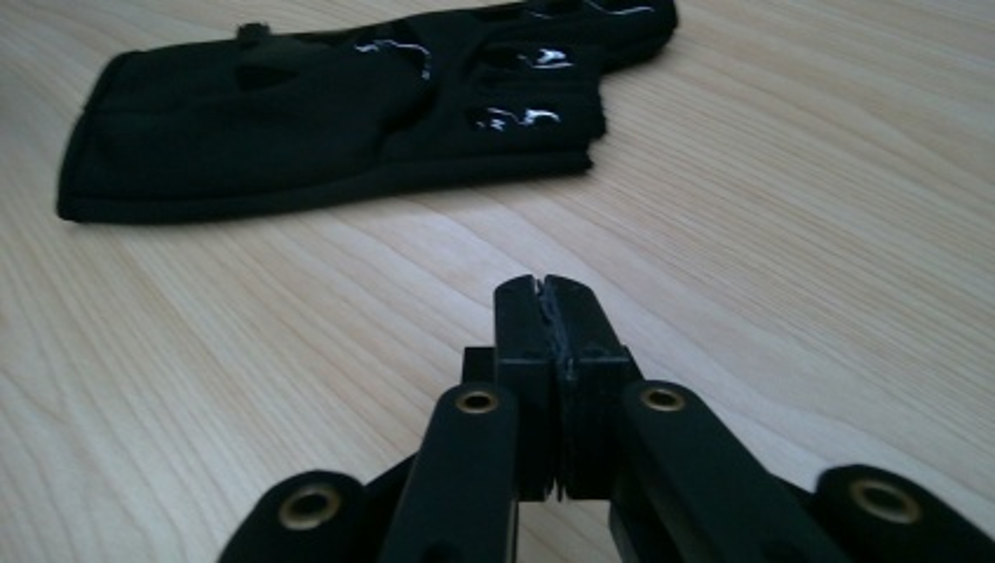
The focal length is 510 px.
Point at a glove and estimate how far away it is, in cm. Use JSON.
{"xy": [329, 116], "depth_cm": 16.9}
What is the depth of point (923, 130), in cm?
16.7
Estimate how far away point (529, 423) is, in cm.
7.5
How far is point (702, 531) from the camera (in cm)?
4.8
